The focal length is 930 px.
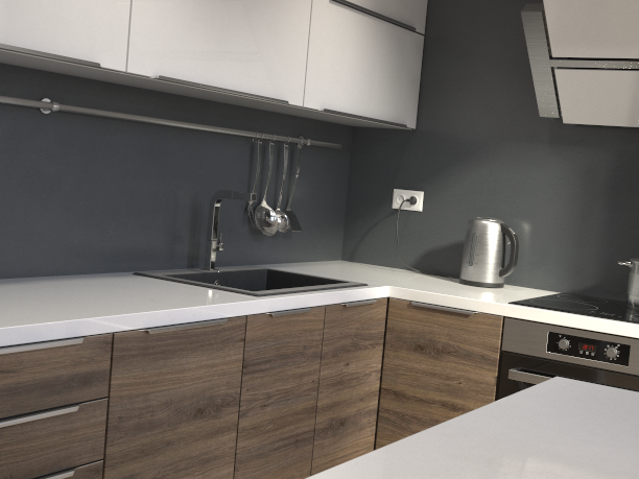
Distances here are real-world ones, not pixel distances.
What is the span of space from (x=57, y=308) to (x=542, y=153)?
6.79 ft

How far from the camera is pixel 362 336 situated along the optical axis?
321cm

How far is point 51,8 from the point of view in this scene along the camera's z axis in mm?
2347

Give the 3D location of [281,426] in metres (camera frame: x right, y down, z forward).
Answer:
(-0.12, 0.57, 2.86)

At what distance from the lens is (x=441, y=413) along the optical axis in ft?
10.5

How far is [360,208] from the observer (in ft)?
13.4

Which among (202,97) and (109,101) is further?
(202,97)

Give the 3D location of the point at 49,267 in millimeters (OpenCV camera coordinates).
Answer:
(-799, 84, 2835)

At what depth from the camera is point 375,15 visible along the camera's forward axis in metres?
3.54

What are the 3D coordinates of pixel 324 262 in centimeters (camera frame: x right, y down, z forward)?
(2, 10, 399)

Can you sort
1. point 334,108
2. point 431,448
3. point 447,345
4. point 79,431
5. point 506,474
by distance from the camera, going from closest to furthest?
1. point 506,474
2. point 431,448
3. point 79,431
4. point 447,345
5. point 334,108

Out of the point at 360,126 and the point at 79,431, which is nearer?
the point at 79,431

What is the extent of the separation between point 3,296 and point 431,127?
205cm

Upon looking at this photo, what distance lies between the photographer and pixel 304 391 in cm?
295

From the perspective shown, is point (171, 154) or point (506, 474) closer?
point (506, 474)

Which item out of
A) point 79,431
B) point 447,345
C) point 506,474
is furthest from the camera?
point 447,345

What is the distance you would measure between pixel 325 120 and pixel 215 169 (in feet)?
2.21

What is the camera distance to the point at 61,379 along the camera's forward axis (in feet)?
7.01

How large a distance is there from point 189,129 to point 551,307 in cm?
138

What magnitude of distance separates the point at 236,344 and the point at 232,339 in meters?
0.03

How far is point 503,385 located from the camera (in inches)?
121

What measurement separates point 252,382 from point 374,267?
1336 millimetres

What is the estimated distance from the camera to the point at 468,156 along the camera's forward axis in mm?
3792
